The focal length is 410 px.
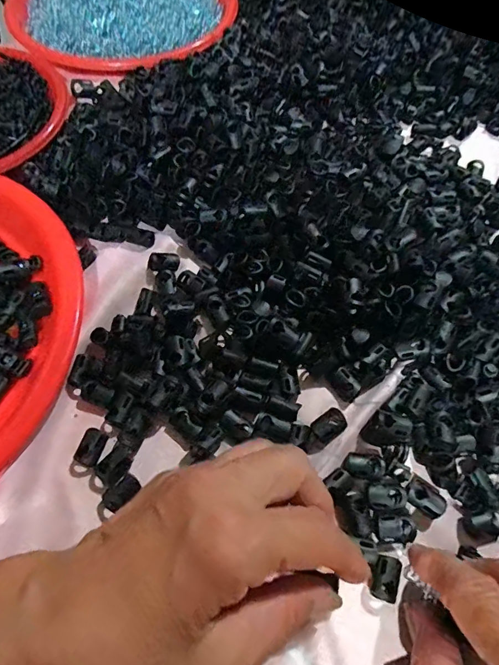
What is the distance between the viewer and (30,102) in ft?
1.071

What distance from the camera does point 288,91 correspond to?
344 millimetres

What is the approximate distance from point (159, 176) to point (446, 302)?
0.704 feet

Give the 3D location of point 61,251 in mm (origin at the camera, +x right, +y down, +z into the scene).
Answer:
(-127, -54, 268)

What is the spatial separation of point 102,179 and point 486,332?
10.94 inches

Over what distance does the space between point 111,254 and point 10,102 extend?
0.169 meters

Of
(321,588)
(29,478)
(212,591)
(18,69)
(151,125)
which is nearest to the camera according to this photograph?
(212,591)

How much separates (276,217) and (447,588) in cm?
22.8

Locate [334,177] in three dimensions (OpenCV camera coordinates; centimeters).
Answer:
(6.1, -11.2, 29.1)

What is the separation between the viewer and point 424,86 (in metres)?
0.358

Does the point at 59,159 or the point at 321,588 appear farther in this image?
the point at 59,159

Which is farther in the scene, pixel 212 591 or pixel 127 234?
pixel 127 234

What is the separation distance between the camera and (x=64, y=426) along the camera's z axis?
0.784 feet

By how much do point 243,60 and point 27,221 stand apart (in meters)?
0.225

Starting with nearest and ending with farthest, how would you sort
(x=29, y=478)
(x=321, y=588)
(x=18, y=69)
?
(x=321, y=588), (x=29, y=478), (x=18, y=69)

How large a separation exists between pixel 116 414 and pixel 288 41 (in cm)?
34.7

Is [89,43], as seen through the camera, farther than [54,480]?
Yes

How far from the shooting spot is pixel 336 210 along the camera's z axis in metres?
0.282

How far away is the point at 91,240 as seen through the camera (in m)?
0.295

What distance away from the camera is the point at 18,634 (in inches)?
5.55

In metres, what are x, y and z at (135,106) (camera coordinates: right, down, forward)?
(-0.086, -0.171, 0.299)

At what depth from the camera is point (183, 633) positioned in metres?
0.143

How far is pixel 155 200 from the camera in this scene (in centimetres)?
28.8
